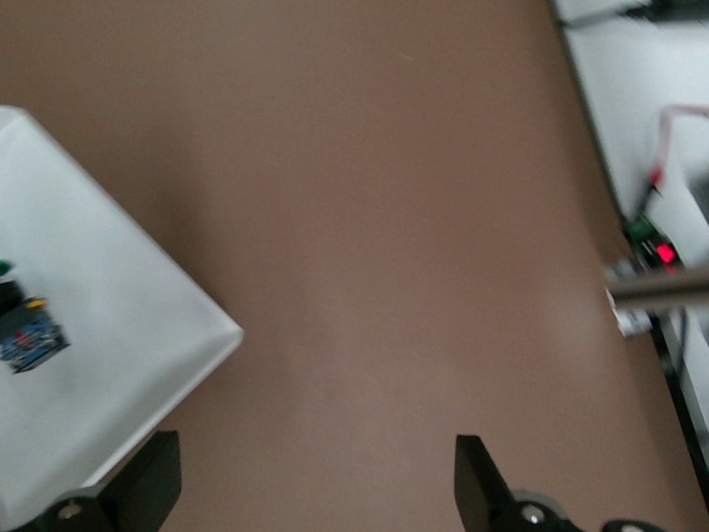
Please report the distance between the lens and the drawer floor at (96, 395). Answer in a sentence. It's about 14.2 inches away.
depth of pixel (619, 22)
Answer in a sentence. I'd estimate 21.7 inches.
Compute the depth of pixel (131, 118) in camera coordinates. Tell me briefly. Approximately 18.0 inches.
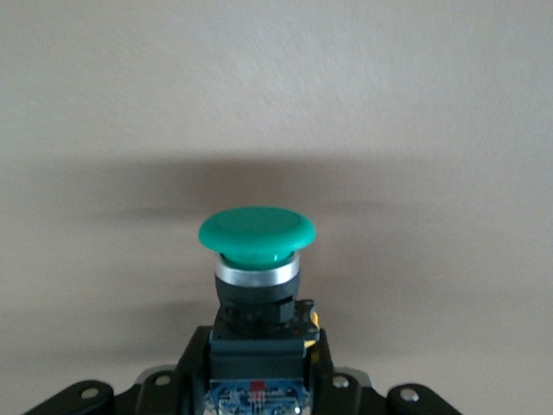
Please report the distance between the lens and pixel (378, 146). Answer in a sentence. It's about 7.2 inches away.
depth of the button at (257, 232)
Answer in a sentence. I'd estimate 5.2 inches.
Compute the depth of pixel (126, 297) in camera coordinates. Tell me briefly. Approximately 7.9 inches.
